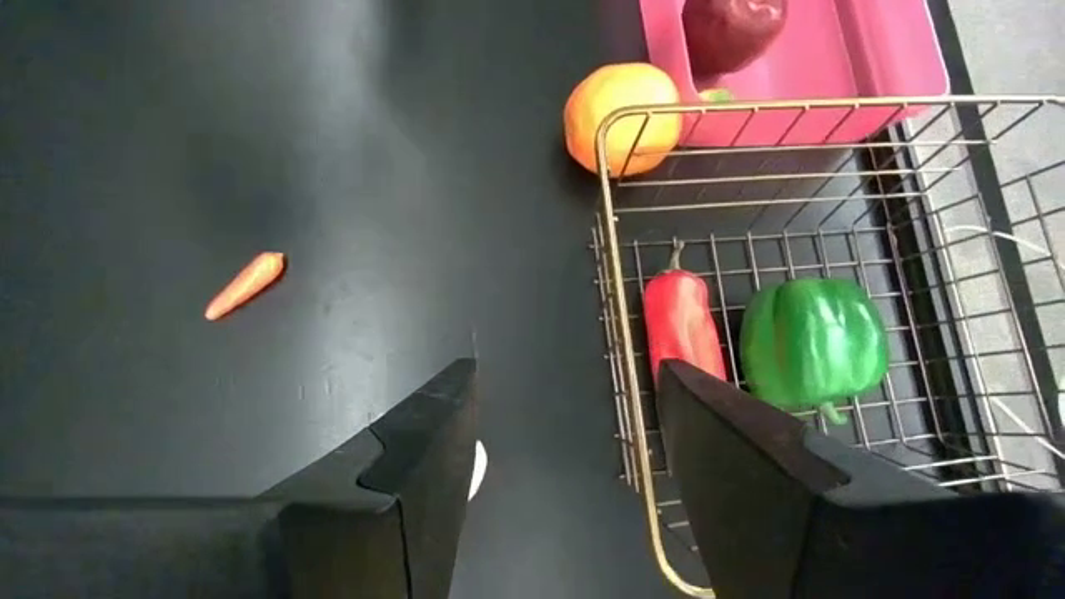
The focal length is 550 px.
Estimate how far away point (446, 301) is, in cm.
35.2
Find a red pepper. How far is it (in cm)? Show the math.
Pixel: (683, 325)
Edges: (644, 324), (709, 309)
Size in the image = sqrt((709 - 644)^2 + (324 - 309)^2) = 67 px
Actual size: about 4.1 cm
Distance from the camera = focal length * actual size / size in the image = 550 * 4.1 / 67 = 33.7 cm
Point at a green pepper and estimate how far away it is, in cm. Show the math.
Pixel: (812, 340)
Edges: (814, 278), (814, 408)
Size in the image = 408 - 278 = 130 px
Actual size: about 7.5 cm
Distance from the camera = focal length * actual size / size in the image = 550 * 7.5 / 130 = 31.7 cm
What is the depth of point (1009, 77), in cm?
152.1
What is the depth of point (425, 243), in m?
0.358
